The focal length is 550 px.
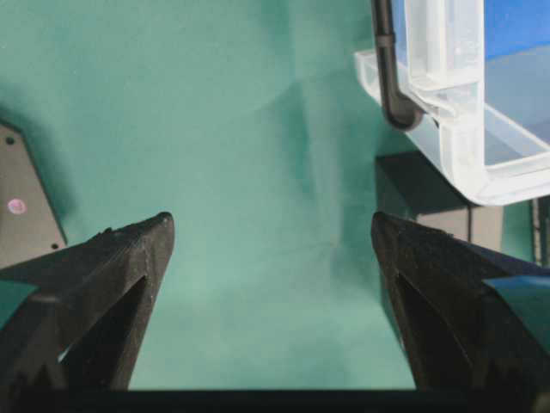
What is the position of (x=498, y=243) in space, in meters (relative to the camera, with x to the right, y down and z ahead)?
(0.145, 0.026, 0.343)

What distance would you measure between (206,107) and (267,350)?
0.732ft

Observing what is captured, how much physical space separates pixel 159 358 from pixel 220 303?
75 mm

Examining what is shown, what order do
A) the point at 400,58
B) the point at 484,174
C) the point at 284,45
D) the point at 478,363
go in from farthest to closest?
the point at 284,45, the point at 400,58, the point at 484,174, the point at 478,363

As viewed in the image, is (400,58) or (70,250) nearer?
(70,250)

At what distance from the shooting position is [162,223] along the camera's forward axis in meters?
0.154

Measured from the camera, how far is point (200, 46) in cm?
35.0

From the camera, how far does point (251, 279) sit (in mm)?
438

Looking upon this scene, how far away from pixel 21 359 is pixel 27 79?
30.1cm

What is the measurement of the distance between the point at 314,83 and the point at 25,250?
0.231 meters

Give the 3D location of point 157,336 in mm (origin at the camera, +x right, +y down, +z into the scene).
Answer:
(-90, 111, 452)

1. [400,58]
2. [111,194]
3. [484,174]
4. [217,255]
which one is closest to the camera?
[484,174]

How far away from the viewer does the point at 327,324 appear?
47.0cm

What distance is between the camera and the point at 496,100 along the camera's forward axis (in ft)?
1.035

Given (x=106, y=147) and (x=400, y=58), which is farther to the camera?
(x=106, y=147)

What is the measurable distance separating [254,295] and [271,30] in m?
0.209

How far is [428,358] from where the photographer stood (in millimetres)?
126

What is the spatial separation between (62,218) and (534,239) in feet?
1.227

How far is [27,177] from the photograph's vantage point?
0.358 meters

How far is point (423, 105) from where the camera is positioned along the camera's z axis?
0.250m

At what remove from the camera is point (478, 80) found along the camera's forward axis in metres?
0.212

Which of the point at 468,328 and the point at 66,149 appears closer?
the point at 468,328

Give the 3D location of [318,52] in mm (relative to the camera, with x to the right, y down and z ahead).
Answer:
(34, -99, 362)
